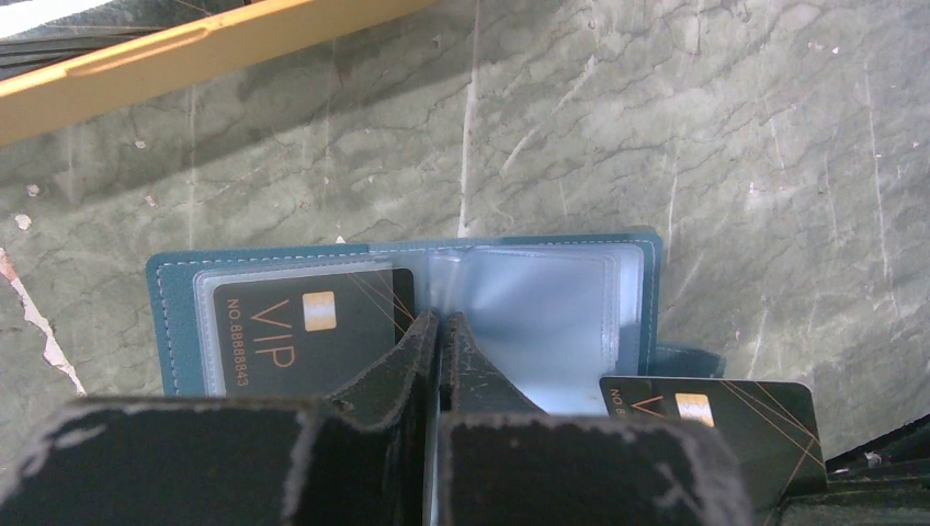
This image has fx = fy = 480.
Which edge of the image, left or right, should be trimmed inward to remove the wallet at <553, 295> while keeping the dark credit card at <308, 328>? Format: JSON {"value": "right"}
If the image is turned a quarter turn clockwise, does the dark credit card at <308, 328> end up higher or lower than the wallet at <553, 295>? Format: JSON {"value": "higher"}
